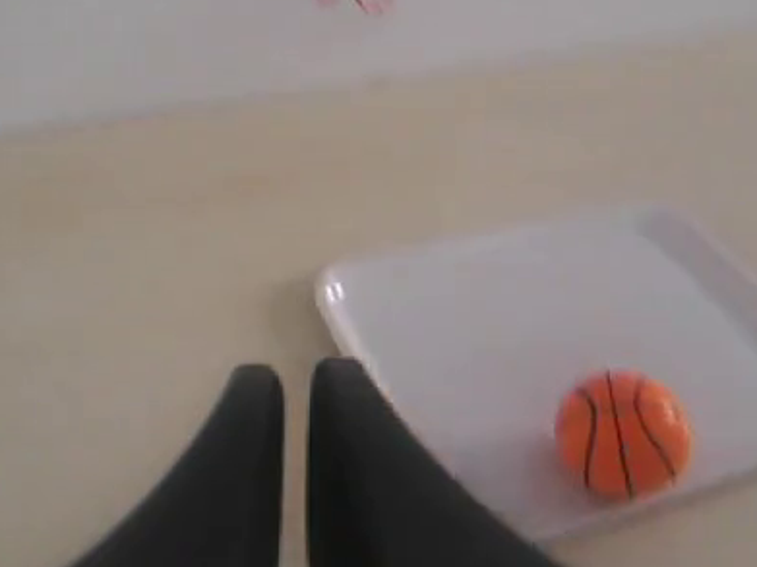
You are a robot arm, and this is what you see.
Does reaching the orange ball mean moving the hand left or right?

right

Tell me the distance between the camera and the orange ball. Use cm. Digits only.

43.2

